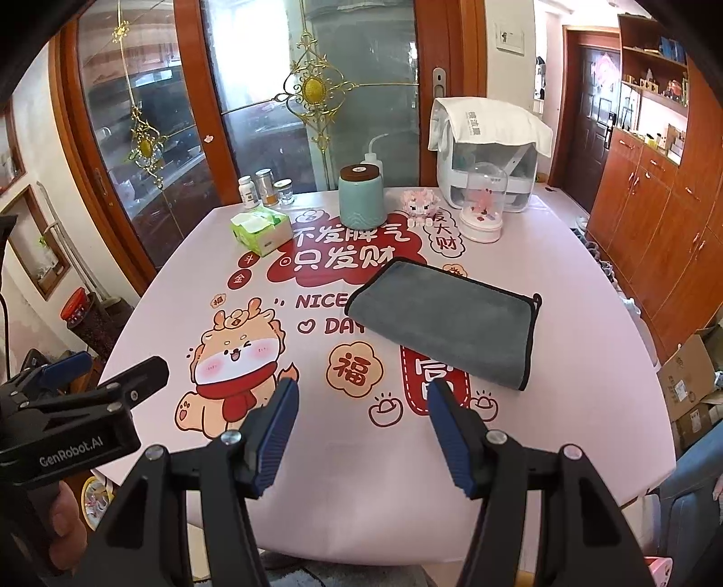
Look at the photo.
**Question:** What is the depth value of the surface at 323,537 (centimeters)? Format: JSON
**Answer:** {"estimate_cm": 23.8}

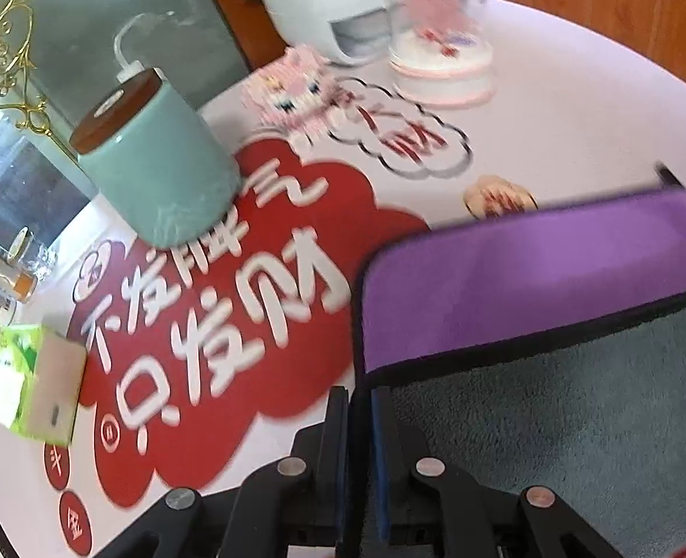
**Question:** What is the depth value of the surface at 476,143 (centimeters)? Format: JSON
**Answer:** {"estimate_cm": 26.7}

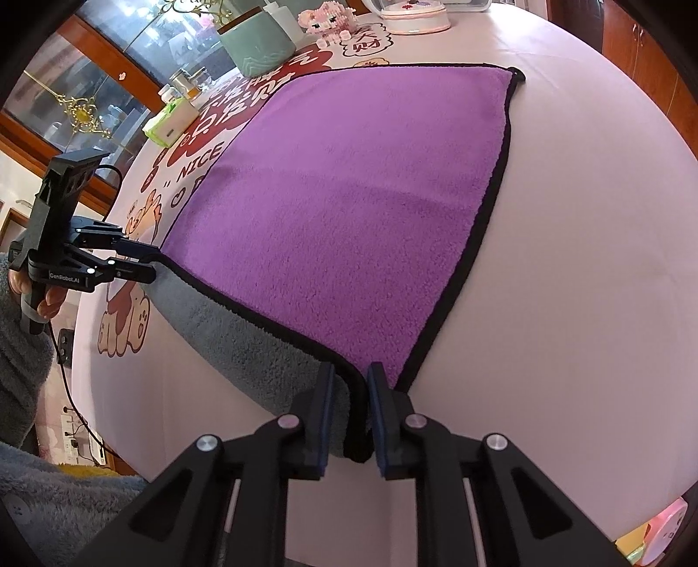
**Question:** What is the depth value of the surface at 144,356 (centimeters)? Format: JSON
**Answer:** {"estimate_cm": 21.4}

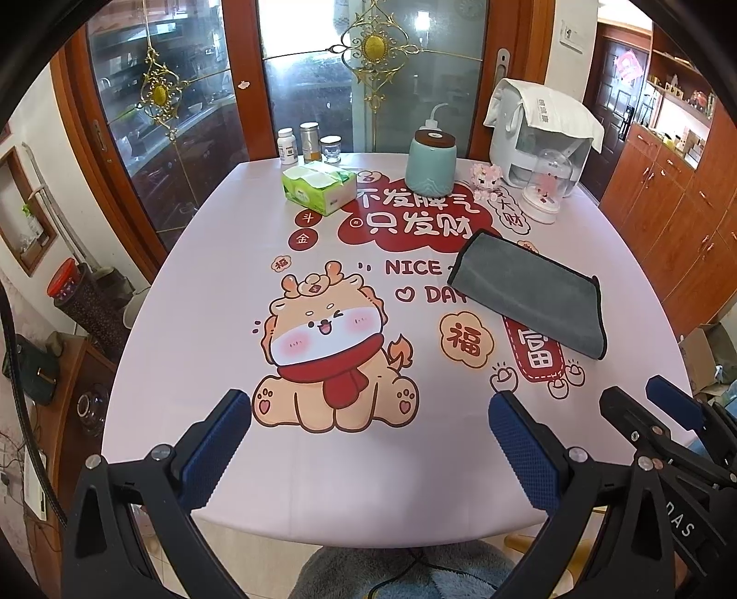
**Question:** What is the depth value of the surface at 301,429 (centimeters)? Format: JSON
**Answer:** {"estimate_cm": 31.3}

